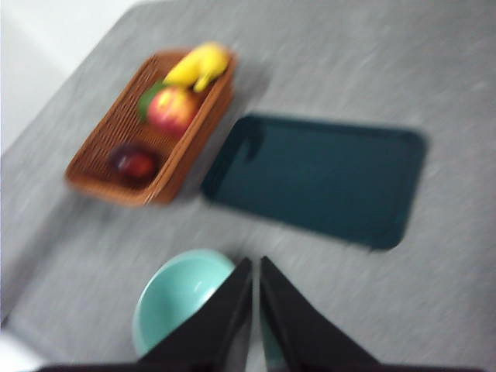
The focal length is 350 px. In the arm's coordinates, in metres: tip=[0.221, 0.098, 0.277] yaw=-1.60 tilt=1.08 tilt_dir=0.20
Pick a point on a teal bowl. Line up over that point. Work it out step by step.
Teal bowl: at (174, 297)
Going straight down, the gripper lands: below the image
Gap right in the image: about -0.187 m
Gap up in the image: about 0.088 m
Image right, in the arm's axes = (cos(yaw), sin(yaw)) = (cos(-1.60), sin(-1.60)) = (-0.029, -1.000)
Image up, in the arm's axes = (-sin(yaw), cos(yaw)) = (1.000, -0.029)
Move = gap right * image right + gap up * image up = -0.187 * (-0.029, -1.000) + 0.088 * (1.000, -0.029) = (0.093, 0.184) m
New position = tip + move = (0.221, 0.098) + (0.093, 0.184) = (0.314, 0.282) m
Distance to move = sqrt(0.093^2 + 0.184^2) = 0.206 m
Already lined up (within 0.02 m)? 0.206 >= 0.02, so no
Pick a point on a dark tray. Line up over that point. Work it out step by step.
Dark tray: at (318, 178)
Going straight down, the gripper lands: below the image
Gap right in the image: about -0.012 m
Gap up in the image: about 0.220 m
Image right, in the arm's axes = (cos(yaw), sin(yaw)) = (cos(-1.60), sin(-1.60)) = (-0.029, -1.000)
Image up, in the arm's axes = (-sin(yaw), cos(yaw)) = (1.000, -0.029)
Move = gap right * image right + gap up * image up = -0.012 * (-0.029, -1.000) + 0.220 * (1.000, -0.029) = (0.220, 0.006) m
New position = tip + move = (0.221, 0.098) + (0.220, 0.006) = (0.441, 0.104) m
Distance to move = sqrt(0.220^2 + 0.006^2) = 0.220 m
Already lined up (within 0.02 m)? 0.220 >= 0.02, so no
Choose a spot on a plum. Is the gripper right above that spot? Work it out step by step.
Plum: at (133, 163)
Going straight down, the gripper lands: below the image
Gap right in the image: about -0.260 m
Gap up in the image: about 0.278 m
Image right, in the arm's axes = (cos(yaw), sin(yaw)) = (cos(-1.60), sin(-1.60)) = (-0.029, -1.000)
Image up, in the arm's axes = (-sin(yaw), cos(yaw)) = (1.000, -0.029)
Move = gap right * image right + gap up * image up = -0.260 * (-0.029, -1.000) + 0.278 * (1.000, -0.029) = (0.286, 0.252) m
New position = tip + move = (0.221, 0.098) + (0.286, 0.252) = (0.507, 0.350) m
Distance to move = sqrt(0.286^2 + 0.252^2) = 0.381 m
Lined up (within 0.02 m)? 0.381 >= 0.02, so no
